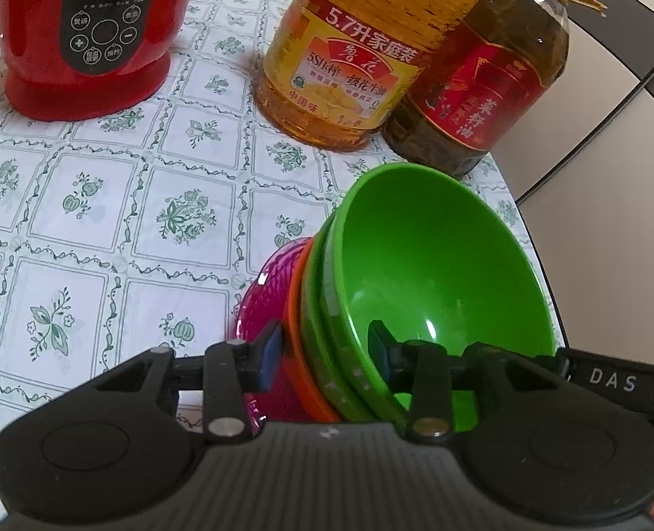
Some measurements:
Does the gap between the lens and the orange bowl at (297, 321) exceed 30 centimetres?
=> no
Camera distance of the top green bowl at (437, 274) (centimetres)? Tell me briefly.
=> Somewhere near 21.1 centimetres.
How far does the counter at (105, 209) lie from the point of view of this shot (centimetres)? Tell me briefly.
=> That's 22.1 centimetres.
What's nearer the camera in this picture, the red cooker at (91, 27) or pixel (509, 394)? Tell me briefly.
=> Pixel (509, 394) is nearer the lens.
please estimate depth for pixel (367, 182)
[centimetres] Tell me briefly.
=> That's 15.2 centimetres.
